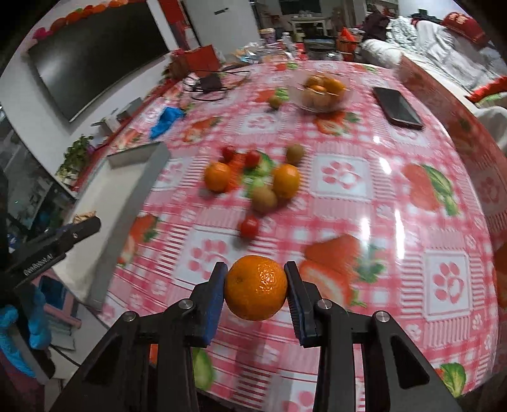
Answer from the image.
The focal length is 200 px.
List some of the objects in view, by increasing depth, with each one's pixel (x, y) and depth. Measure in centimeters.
red cherry tomato: [248, 228]; 17.9 cm
brown kiwi fruit: [294, 152]; 21.7 cm
red cherry tomato: [252, 157]; 23.4 cm
black smartphone: [398, 111]; 24.5 cm
red cherry tomato: [228, 152]; 25.6 cm
clear glass bowl: [310, 100]; 26.6 cm
white gray tray: [118, 191]; 30.6 cm
blue cloth: [170, 115]; 39.1 cm

